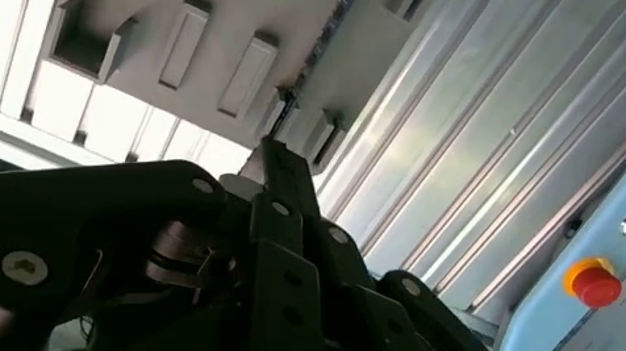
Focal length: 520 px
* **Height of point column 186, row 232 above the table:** 25 cm
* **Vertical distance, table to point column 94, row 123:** 0 cm
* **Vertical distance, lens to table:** 34 cm
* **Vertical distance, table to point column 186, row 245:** 25 cm
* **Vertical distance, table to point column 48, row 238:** 27 cm
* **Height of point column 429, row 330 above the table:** 26 cm
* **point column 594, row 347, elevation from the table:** 4 cm
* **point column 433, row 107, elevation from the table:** 0 cm
